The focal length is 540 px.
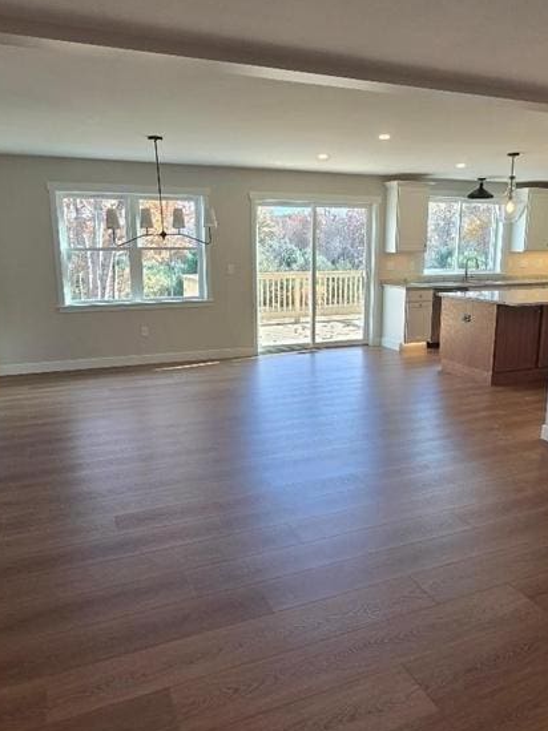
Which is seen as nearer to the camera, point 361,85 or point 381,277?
point 361,85

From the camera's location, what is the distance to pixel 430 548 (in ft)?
8.76

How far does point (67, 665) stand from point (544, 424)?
3.65m

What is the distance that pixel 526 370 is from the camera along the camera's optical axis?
19.2 ft

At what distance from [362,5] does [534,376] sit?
192 inches

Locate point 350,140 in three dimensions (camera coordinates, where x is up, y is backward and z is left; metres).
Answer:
(2.05, -4.84, -0.70)

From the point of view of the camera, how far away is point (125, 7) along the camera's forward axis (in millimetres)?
2152

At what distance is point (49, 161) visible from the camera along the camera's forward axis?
6225 millimetres

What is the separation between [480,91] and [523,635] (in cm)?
276

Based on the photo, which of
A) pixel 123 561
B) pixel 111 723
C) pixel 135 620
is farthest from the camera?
pixel 123 561

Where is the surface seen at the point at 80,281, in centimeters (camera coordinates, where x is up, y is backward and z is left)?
(103, -670, 233)

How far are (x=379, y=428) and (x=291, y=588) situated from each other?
7.25 ft

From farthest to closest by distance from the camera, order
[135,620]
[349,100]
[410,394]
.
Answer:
[410,394] → [349,100] → [135,620]

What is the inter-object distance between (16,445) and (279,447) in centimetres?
198

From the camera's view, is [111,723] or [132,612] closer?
[111,723]

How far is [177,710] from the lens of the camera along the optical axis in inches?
71.4

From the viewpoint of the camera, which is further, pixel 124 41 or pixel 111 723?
pixel 124 41

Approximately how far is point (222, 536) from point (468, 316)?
4.24m

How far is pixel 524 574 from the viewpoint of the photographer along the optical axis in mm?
2441

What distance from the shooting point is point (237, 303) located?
727cm

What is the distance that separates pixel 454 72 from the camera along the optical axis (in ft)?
9.18

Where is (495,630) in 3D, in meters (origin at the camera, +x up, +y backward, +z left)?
(-1.04, -2.10, -0.87)

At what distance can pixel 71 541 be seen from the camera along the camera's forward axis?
286 centimetres
